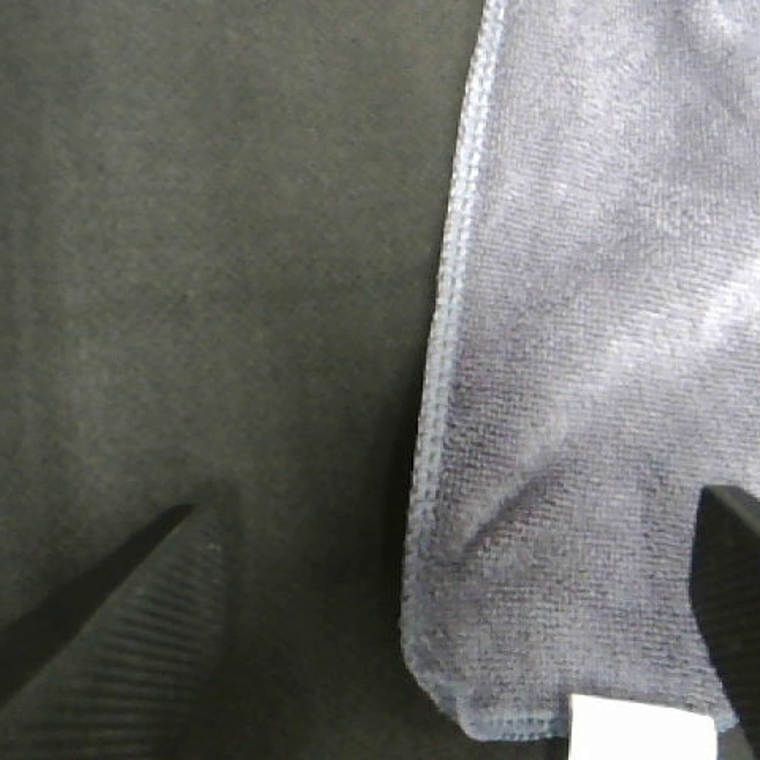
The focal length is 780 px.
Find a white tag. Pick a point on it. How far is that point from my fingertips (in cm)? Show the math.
Where the fingertips would meet: at (449, 550), depth: about 12.1 cm
White tag: at (642, 727), depth: about 14.9 cm
Forward = object depth - fingertip depth = 14.9 - 12.1 = 2.8 cm
Right of the fingertips: about 3.6 cm
Down from the fingertips: about 4.1 cm
Straight-line distance = sqrt(forward^2 + right^2 + down^2) = sqrt(2.8^2 + 3.6^2 + 4.1^2) = 6.1 cm
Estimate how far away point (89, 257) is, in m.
0.15
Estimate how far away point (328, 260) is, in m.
0.16
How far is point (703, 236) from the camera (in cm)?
17.1
